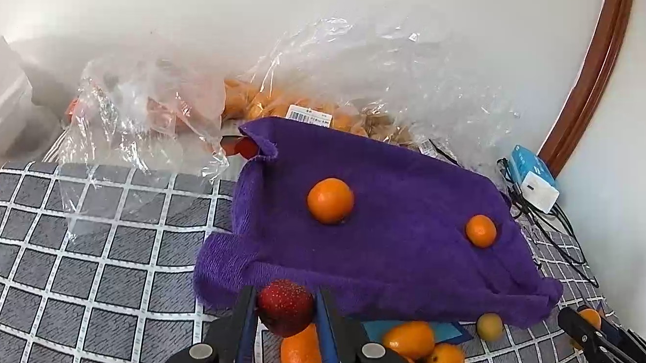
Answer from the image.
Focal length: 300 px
To put the red fruit at (285,305) where the purple towel at (402,258) is, should it go right or left in the photo?
Right.
Is the width of the red fruit at (285,305) smaller than 1 cm?
No.
To reach where the purple towel at (402,258) sits, must the red fruit at (285,305) move closer to the camera or farther from the camera?
Farther.
